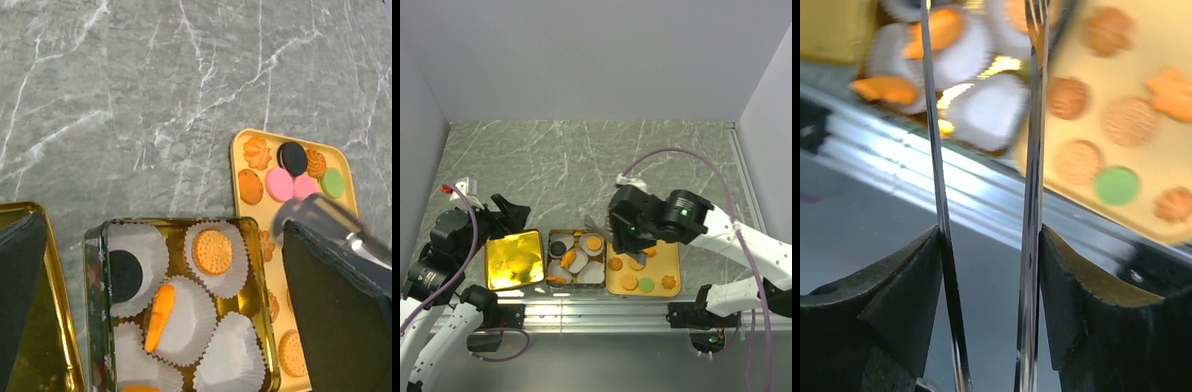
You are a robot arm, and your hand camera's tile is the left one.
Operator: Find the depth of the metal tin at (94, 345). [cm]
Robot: Roughly 34.7 centimeters.
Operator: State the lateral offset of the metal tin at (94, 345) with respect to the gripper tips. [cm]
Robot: Should be 6.6 centimeters left.
